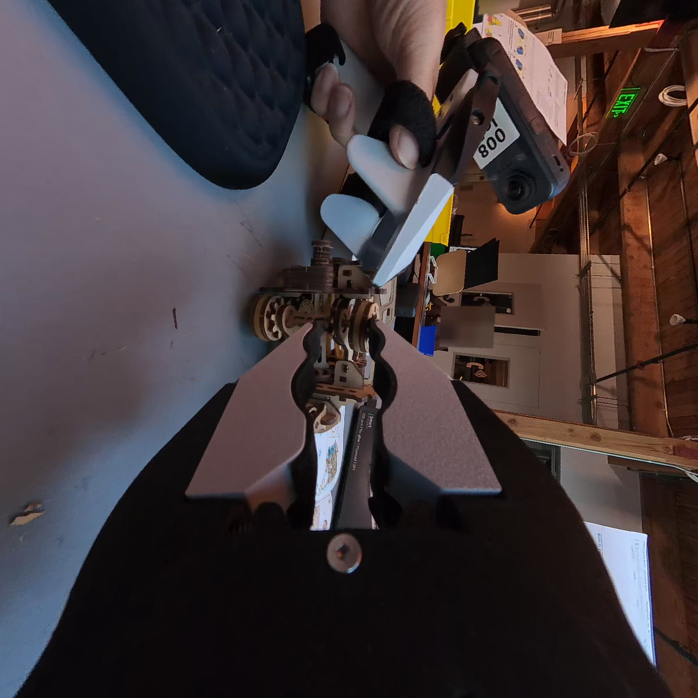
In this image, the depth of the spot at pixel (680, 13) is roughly 3.17 m.
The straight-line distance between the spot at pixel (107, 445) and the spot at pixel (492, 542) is 0.12 m.
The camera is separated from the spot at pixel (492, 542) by 0.05 m.
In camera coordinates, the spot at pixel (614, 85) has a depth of 4.37 m.
